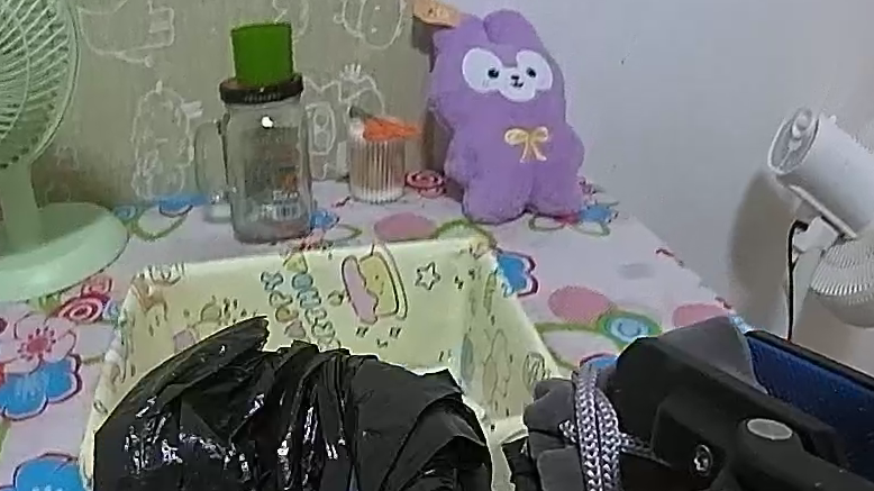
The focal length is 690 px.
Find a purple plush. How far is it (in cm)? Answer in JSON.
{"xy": [509, 117], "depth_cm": 62.1}
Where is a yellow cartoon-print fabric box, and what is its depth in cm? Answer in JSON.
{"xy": [391, 263], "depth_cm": 38.2}
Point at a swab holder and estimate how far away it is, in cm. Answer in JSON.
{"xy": [380, 162], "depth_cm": 66.2}
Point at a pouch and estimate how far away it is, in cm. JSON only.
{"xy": [560, 484], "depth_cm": 14.7}
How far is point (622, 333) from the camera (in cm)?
47.9
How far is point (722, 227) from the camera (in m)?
0.90
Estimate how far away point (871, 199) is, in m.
0.68
